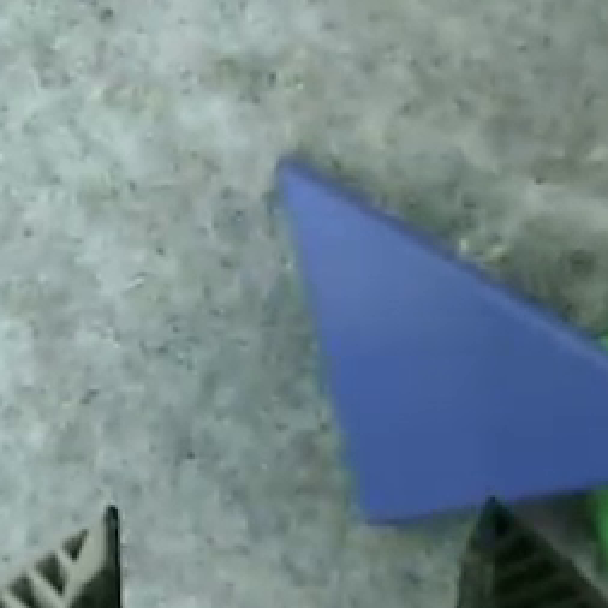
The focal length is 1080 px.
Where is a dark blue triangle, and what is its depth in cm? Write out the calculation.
Location: (472, 400)
Opposite edges: (395, 519), (527, 301)
Size in pixels = sqrt((527 - 395)**2 + (519 - 301)**2) = 255 px
Physical size ~ 3.1 cm
Depth = focal length * physical size / size in pixels = 1080 * 3.1 / 255 = 13.1 cm
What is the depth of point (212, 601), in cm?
15.0
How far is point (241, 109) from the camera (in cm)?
14.6
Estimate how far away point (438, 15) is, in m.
0.145
